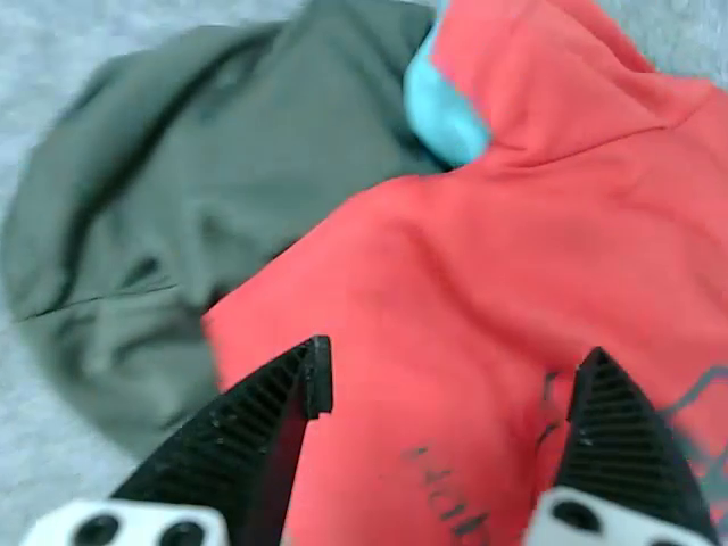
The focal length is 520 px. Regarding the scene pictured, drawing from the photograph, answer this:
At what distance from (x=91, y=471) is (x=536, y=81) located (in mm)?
245

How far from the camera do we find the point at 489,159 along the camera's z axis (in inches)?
8.55

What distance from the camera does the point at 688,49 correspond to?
230mm

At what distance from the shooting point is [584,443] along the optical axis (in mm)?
91

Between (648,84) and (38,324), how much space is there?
27.3 centimetres

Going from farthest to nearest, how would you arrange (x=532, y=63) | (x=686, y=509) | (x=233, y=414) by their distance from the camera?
(x=532, y=63) → (x=233, y=414) → (x=686, y=509)

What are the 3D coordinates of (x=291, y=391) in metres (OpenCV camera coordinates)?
(-0.012, 0.026, 0.107)

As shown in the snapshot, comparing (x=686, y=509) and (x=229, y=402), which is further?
(x=229, y=402)

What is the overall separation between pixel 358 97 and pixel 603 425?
0.181 metres

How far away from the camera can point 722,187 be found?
7.99 inches

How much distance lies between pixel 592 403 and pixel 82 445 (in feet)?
0.672

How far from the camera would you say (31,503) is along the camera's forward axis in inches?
8.68

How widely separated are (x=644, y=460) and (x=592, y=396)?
1.7cm

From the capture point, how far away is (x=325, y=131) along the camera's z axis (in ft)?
0.765

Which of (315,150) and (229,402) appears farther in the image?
(315,150)

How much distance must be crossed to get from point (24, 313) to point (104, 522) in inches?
7.05

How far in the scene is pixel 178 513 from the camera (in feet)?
0.239

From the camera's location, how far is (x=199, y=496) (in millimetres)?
81

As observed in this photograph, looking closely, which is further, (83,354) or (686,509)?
(83,354)

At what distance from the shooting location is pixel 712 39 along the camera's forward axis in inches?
9.06

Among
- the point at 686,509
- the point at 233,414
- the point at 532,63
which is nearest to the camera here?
the point at 686,509

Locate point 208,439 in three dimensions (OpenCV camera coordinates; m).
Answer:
(-0.025, 0.031, 0.093)

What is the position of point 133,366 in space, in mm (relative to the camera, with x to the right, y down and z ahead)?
(-89, 41, 215)
